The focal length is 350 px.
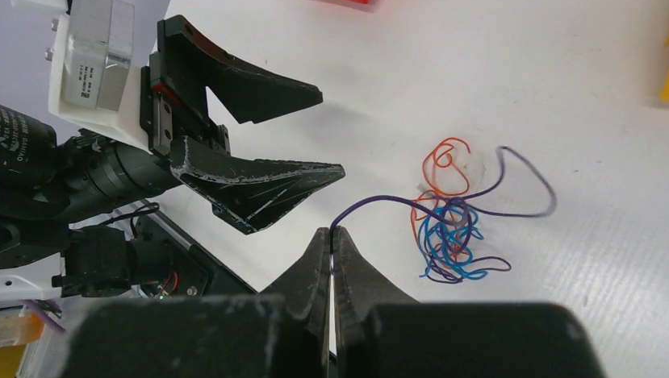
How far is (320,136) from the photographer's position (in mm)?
411

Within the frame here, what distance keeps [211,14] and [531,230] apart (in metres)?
0.534

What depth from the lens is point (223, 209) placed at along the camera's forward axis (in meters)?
0.216

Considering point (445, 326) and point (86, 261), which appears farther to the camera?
point (86, 261)

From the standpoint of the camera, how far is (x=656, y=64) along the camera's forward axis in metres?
0.264

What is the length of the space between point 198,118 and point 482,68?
0.259 metres

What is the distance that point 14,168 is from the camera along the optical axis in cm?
18.6

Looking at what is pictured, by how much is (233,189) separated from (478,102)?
0.787 feet

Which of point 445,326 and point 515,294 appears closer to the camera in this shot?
point 445,326

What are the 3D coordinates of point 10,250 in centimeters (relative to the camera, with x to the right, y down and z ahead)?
(-21.5, 4.1, 22.7)

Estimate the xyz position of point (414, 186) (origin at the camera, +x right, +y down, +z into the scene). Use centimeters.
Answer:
(7.8, -0.3, 34.7)

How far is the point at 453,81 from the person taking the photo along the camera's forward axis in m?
0.341

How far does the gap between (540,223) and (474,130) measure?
0.100m

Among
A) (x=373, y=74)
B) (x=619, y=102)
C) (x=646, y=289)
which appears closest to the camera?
(x=646, y=289)

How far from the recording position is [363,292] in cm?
7.8

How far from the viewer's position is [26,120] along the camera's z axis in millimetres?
196

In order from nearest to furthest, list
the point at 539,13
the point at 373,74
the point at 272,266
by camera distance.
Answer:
the point at 539,13, the point at 373,74, the point at 272,266

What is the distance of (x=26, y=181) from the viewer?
196mm

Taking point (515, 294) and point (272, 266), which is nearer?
point (515, 294)

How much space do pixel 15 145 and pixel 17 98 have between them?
56.6 centimetres

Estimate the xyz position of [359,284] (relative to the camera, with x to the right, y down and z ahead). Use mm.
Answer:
(6, 23, 84)

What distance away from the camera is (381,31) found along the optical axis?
15.21 inches

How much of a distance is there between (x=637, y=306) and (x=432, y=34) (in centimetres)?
29.4
